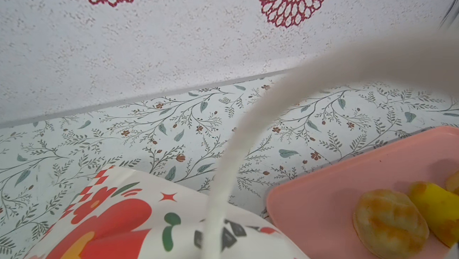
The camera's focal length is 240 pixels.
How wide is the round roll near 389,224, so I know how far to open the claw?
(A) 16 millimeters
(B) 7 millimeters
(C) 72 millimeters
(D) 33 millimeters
(C) 72 millimeters
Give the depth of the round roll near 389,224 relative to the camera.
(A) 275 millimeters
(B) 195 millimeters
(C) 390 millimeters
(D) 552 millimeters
(A) 275 millimeters
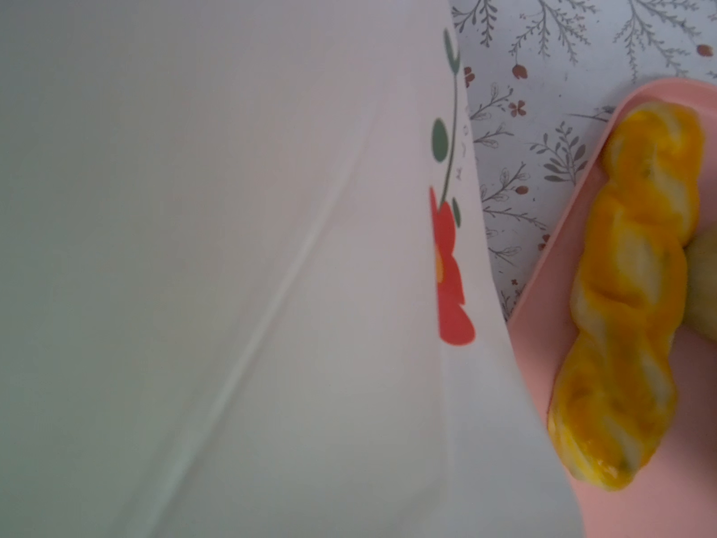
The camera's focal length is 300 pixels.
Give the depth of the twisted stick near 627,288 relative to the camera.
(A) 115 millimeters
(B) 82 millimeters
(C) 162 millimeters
(C) 162 millimeters
